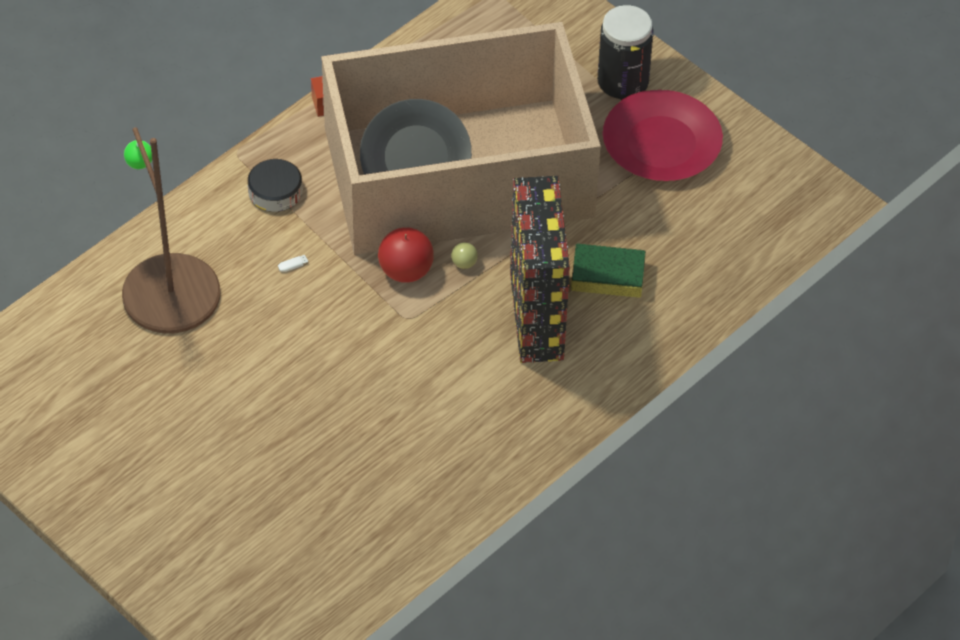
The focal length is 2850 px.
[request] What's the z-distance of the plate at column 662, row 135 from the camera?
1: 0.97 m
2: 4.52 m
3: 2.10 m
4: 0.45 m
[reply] 2
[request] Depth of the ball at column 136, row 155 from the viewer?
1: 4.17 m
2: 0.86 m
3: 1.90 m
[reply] 1
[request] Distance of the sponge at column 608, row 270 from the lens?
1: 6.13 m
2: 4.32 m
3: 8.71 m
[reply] 2
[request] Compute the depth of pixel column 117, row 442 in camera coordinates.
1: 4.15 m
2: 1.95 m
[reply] 1
